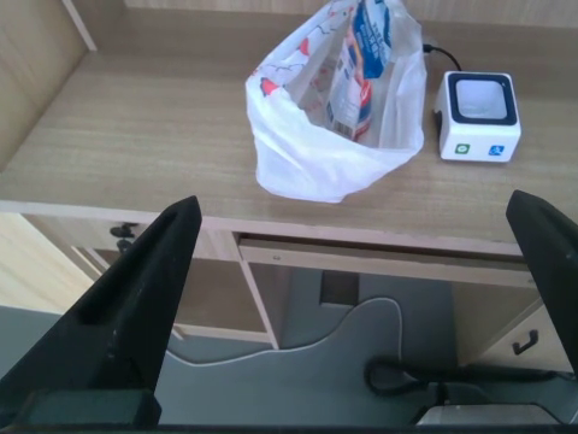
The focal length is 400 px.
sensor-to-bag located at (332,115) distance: 537mm
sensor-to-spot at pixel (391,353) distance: 1040mm
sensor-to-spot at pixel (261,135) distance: 445mm
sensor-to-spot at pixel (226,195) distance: 506mm
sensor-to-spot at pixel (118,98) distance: 625mm
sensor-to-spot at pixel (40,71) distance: 619mm
